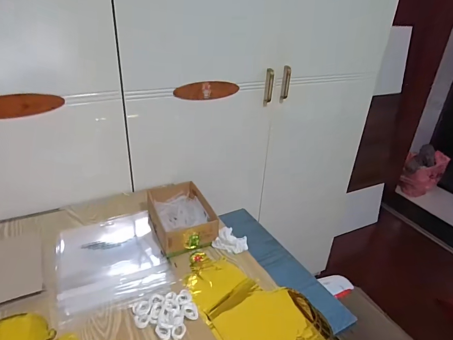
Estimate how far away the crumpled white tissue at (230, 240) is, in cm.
71.9
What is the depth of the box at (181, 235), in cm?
75.0
